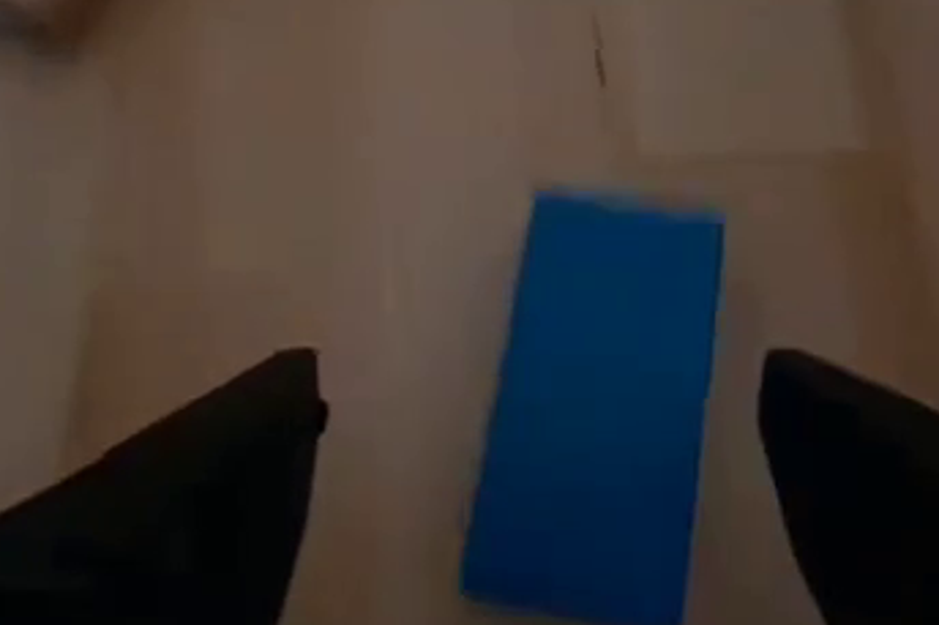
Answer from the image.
Tell me if the blue bar at pixel (599, 413) would slide into a 17 mm opening without touching the sides. (Y/N) N
The blue bar at pixel (599, 413) is how far from the camera? Close to 124 mm.
